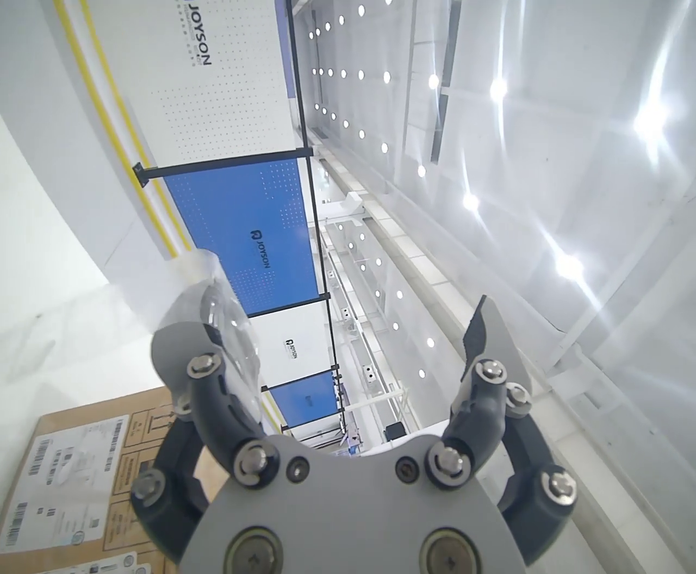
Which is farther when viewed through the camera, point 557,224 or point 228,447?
point 557,224

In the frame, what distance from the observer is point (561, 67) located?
9.341 feet

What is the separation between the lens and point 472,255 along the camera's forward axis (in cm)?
572.2

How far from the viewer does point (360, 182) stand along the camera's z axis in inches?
342.86

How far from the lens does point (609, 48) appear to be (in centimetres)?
230.1

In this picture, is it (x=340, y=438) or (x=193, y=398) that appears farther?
(x=340, y=438)

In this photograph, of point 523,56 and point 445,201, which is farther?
point 445,201

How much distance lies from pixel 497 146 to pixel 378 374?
5.658 meters

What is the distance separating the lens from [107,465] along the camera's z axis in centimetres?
19.9

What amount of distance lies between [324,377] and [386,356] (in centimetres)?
396.6

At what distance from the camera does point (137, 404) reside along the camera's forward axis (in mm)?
240

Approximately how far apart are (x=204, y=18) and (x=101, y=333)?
1.862 m

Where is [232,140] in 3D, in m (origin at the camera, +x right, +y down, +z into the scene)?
(-0.831, -1.000, 1.728)

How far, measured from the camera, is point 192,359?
0.078 metres

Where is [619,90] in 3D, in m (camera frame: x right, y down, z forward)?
(2.828, -2.105, 2.415)

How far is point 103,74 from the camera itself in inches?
51.61

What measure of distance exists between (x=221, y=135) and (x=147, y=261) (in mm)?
954

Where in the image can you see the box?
[70, 468]
